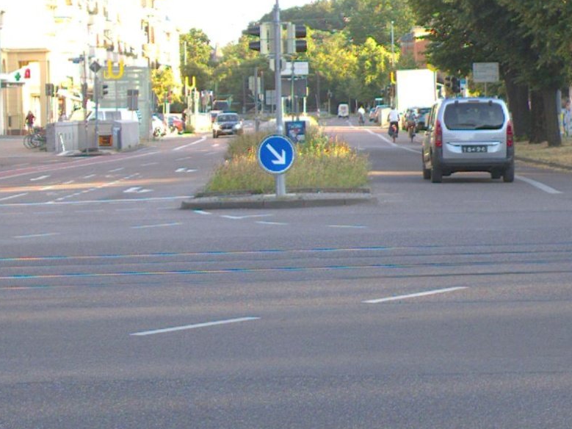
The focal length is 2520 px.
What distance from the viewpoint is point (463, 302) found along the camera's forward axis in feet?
65.0

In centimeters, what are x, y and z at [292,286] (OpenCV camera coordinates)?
(6, 61, 2185)

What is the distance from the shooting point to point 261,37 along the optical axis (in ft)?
137

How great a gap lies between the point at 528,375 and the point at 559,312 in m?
3.90

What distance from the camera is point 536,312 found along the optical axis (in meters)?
18.8

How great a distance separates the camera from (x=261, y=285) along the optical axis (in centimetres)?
2196

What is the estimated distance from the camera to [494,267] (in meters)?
23.5

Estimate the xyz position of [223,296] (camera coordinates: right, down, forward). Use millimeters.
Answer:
(-509, 666, 20593)

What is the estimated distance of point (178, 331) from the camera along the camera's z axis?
701 inches

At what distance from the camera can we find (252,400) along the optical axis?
13802 mm

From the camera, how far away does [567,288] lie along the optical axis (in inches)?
816

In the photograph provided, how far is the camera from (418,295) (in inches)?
796

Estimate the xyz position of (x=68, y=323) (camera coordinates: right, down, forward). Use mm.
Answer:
(-1584, 788, 18427)
